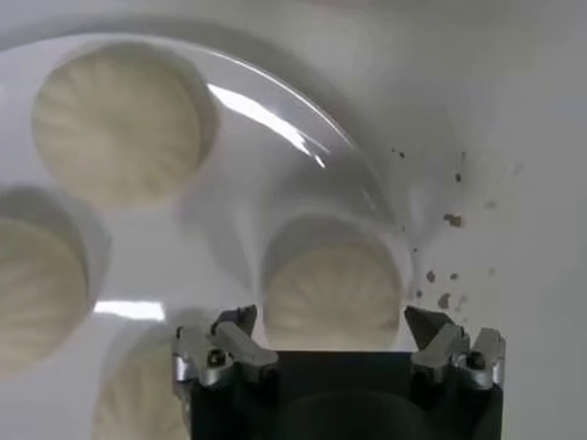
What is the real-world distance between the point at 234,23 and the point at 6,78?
12.5 centimetres

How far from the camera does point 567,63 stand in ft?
0.90

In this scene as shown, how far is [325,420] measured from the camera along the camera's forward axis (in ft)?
0.40

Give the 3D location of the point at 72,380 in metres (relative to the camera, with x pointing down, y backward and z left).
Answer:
(0.093, -0.230, 0.127)

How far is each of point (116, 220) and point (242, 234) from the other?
0.236 ft

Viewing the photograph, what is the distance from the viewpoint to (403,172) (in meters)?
0.26

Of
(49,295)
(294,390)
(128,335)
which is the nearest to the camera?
(294,390)

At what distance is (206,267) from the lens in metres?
0.24

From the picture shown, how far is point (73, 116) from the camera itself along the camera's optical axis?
0.20m

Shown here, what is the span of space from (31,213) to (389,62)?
0.23 metres

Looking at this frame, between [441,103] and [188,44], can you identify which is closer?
[188,44]

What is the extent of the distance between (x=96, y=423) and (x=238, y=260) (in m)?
0.12

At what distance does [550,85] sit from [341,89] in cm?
15.9

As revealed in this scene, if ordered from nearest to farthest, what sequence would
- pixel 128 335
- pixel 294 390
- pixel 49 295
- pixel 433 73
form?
1. pixel 294 390
2. pixel 49 295
3. pixel 128 335
4. pixel 433 73

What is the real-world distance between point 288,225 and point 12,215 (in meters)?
0.15

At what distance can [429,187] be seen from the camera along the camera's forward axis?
0.26m

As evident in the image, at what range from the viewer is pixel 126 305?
234 mm

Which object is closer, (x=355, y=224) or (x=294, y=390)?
(x=294, y=390)

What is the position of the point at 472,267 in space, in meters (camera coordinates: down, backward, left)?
(0.033, -0.270, -0.127)

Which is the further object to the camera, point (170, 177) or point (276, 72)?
point (276, 72)

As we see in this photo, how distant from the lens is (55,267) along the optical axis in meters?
0.22

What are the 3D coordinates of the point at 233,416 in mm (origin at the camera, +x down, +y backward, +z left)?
(64, -128, 19)

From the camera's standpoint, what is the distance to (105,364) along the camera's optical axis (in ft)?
0.76
